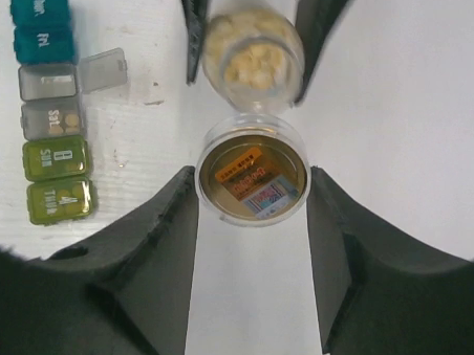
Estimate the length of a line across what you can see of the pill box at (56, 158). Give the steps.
True size ≈ 2.7 cm
Opposite edges: (53, 139), (59, 177)
Size in the image = √((59 − 53)² + (177 − 139)²) = 38 px
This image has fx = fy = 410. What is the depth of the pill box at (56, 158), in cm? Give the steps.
Depth = focal length × true size ÷ size in the image = 410 × 2.7 ÷ 38 = 29.1 cm
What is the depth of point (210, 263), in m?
0.320
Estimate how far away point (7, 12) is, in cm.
31.8
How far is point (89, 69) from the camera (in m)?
0.299
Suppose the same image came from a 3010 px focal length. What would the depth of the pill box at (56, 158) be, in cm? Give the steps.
Depth = focal length × true size ÷ size in the image = 3010 × 2.7 ÷ 38 = 213.9 cm
